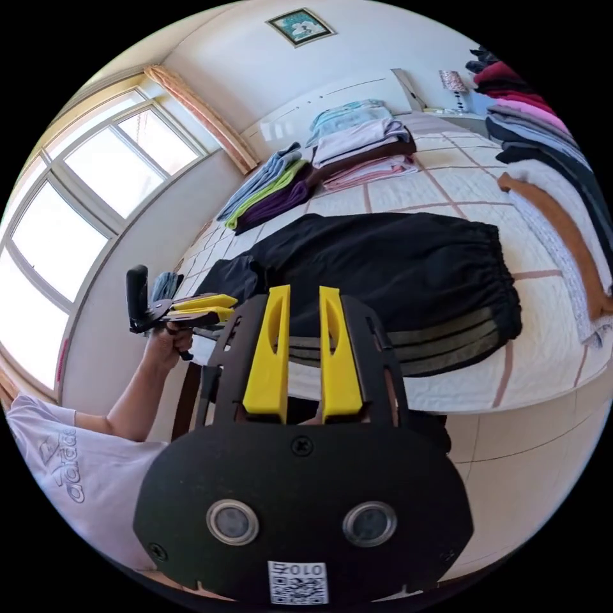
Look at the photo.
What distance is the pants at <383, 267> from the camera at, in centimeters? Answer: The camera is 25.9cm from the pants at <383, 267>.
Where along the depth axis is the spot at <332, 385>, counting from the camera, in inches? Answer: The spot at <332, 385> sits about 2.6in away.
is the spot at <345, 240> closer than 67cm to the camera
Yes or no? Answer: yes
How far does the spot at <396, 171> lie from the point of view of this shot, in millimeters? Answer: Roughly 403mm.
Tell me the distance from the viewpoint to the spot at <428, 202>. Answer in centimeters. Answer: Its depth is about 31.0cm.
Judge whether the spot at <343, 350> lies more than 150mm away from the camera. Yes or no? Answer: no
